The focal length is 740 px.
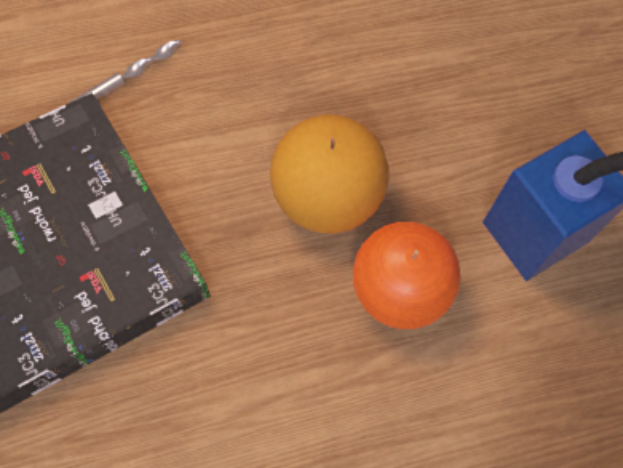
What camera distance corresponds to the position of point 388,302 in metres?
0.45

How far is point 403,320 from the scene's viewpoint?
0.46 metres

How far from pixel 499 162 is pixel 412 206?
7.7cm

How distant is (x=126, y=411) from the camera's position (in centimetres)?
47.7

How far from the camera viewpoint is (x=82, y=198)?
19.80 inches

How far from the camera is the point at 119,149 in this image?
51.8 centimetres

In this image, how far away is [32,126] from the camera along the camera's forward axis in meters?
0.52

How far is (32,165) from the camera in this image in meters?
0.51

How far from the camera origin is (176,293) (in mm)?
479

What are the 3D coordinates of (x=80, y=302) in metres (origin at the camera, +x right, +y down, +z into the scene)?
(-0.145, 0.043, 0.475)

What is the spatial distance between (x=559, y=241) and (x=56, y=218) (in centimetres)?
32.3

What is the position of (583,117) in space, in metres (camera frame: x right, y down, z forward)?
(0.211, -0.090, 0.569)

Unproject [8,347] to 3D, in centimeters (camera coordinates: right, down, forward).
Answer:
(-18.5, 7.0, 46.4)

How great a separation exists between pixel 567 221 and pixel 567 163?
37 mm

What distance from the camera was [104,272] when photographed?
1.586 feet
